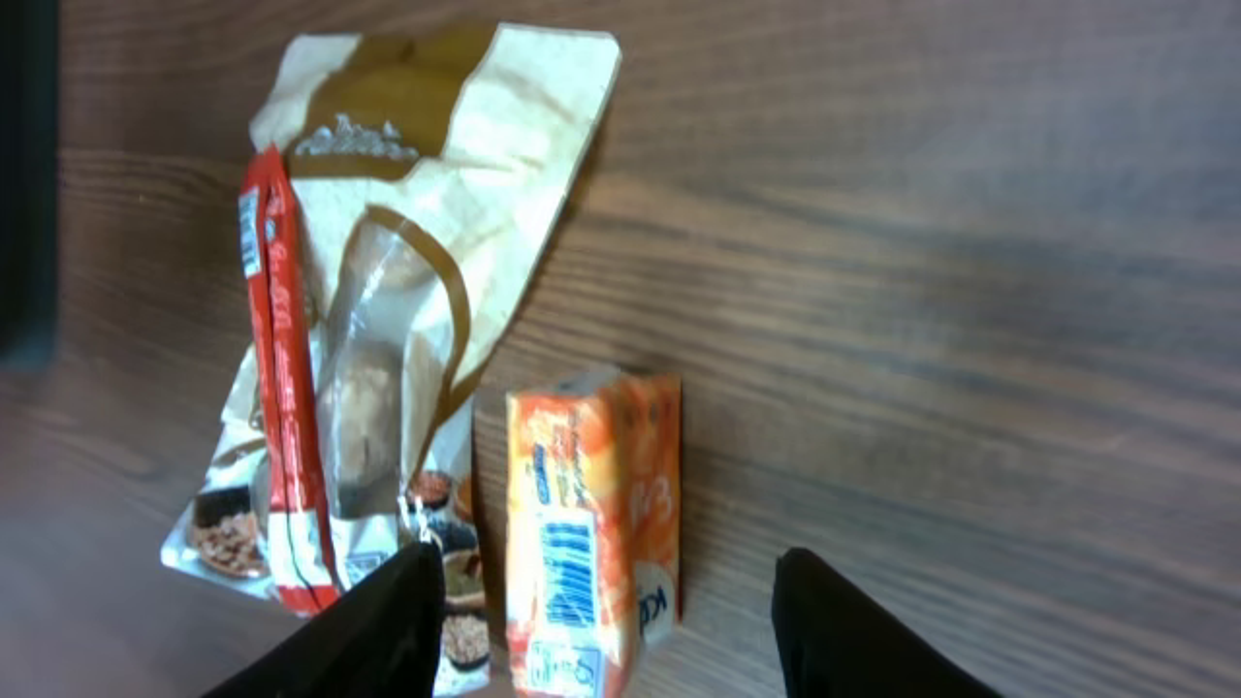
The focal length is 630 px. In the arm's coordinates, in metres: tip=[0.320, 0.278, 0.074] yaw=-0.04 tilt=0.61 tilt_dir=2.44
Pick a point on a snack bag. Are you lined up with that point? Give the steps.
Snack bag: at (596, 427)
Spot straight below the gripper: (768, 457)
Error right in the picture ≈ -0.026 m
Error up in the picture ≈ 0.014 m
Picture right, in the arm's axes = (cos(yaw), sin(yaw)) = (cos(-0.04), sin(-0.04)) = (0.999, -0.040)
Picture up, in the arm's axes = (-sin(yaw), cos(yaw)) = (0.040, 0.999)
Move = error right × picture right + error up × picture up = -0.026 × (0.999, -0.040) + 0.014 × (0.040, 0.999) = (-0.025, 0.015) m
New position = tip + move = (0.320, 0.278) + (-0.025, 0.015) = (0.295, 0.293) m
Length of the move = √((-0.025)² + 0.015²) = 0.029 m
Lined up (within 0.02 m)? 0.029 ≥ 0.02, so no
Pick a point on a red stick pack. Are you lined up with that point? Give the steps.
Red stick pack: at (299, 545)
Spot straight below the gripper: (768, 457)
Error right in the picture ≈ -0.140 m
Error up in the picture ≈ -0.038 m
Picture right, in the arm's axes = (cos(yaw), sin(yaw)) = (cos(-0.04), sin(-0.04)) = (0.999, -0.040)
Picture up, in the arm's axes = (-sin(yaw), cos(yaw)) = (0.040, 0.999)
Move = error right × picture right + error up × picture up = -0.140 × (0.999, -0.040) + (-0.038) × (0.040, 0.999) = (-0.141, -0.032) m
New position = tip + move = (0.320, 0.278) + (-0.141, -0.032) = (0.179, 0.246) m
Length of the move = √((-0.141)² + (-0.032)²) = 0.145 m
Lined up (within 0.02 m)? 0.145 ≥ 0.02, so no
